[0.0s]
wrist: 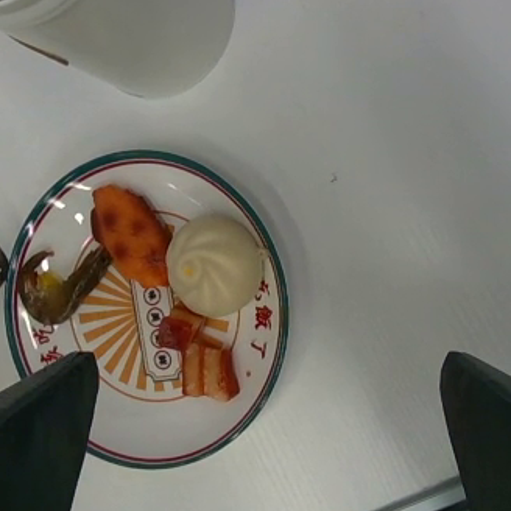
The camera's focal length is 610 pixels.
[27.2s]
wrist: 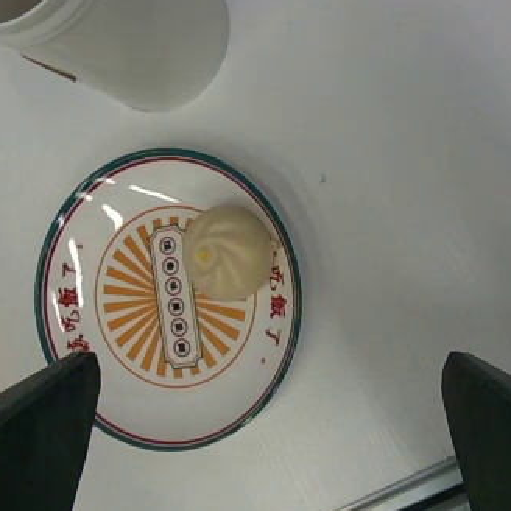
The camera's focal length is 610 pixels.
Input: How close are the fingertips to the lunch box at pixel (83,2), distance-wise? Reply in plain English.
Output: Approximately 22.8 cm.
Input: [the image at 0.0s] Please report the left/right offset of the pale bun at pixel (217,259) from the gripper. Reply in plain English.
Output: For the pale bun at pixel (217,259): 2.9 cm to the left.
